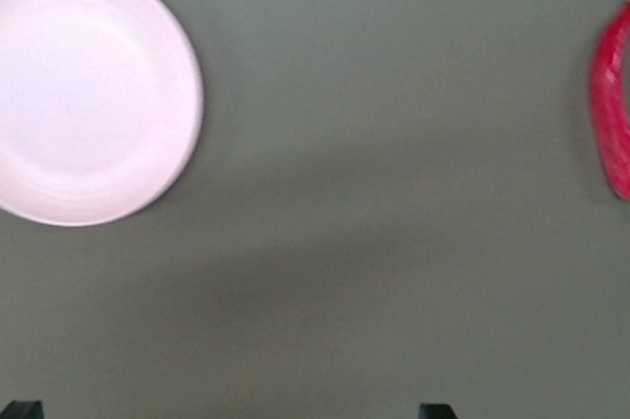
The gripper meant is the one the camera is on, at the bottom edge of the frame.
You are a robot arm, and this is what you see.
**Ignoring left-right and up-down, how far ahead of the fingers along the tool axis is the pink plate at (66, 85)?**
325 millimeters

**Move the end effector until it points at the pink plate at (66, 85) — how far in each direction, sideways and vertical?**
Left: 147 millimeters, then up: 105 millimeters

